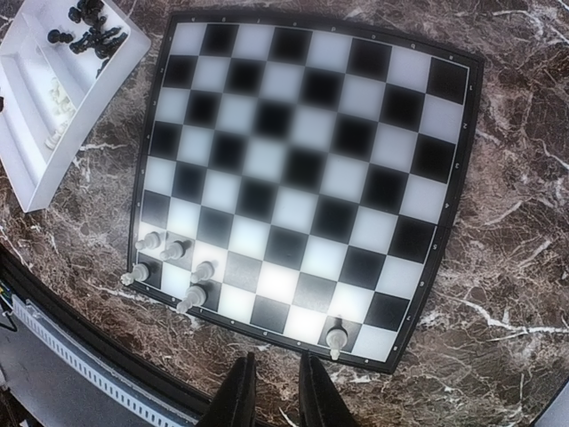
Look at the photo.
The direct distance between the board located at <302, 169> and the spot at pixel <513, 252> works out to 20.2 centimeters.
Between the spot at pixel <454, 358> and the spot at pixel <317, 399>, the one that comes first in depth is the spot at pixel <317, 399>.
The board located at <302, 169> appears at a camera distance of 22.9 centimeters.
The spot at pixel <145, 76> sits 26.8 centimeters from the camera.
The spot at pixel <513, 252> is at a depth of 21.1 centimeters.
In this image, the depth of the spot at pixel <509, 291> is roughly 21.6 centimeters.
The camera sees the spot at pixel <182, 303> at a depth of 24.3 centimeters.
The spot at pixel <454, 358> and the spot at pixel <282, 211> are 22.0 centimeters apart.
